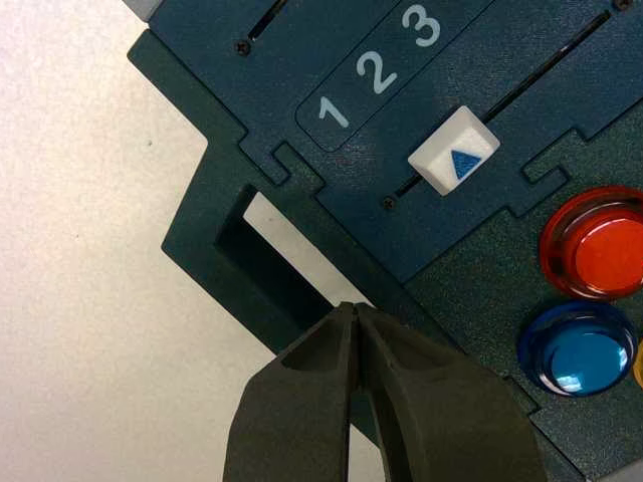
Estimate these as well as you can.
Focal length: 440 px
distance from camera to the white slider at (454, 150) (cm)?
Roughly 9.8 cm.
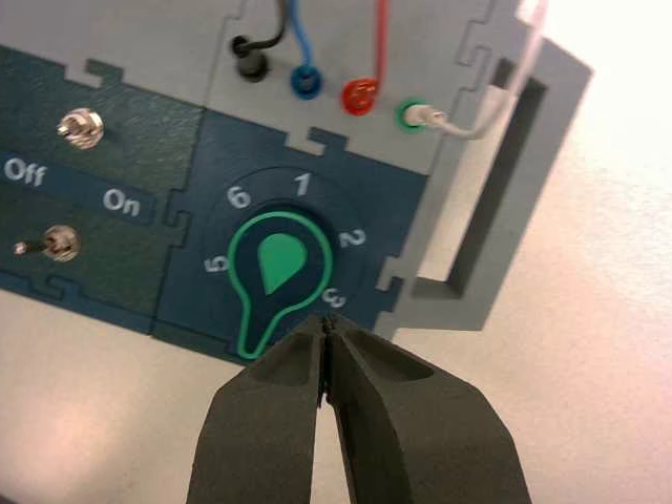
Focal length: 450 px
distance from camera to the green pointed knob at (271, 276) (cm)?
Roughly 17.8 cm.
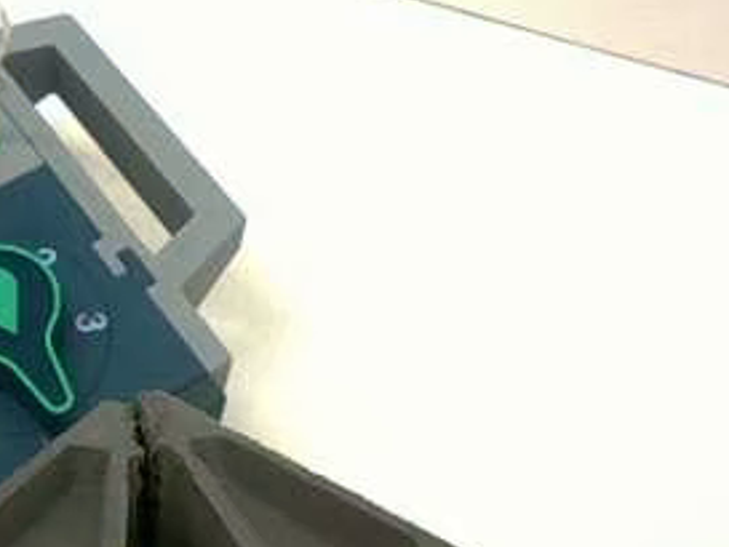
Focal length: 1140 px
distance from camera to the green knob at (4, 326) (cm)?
Roughly 33.3 cm.
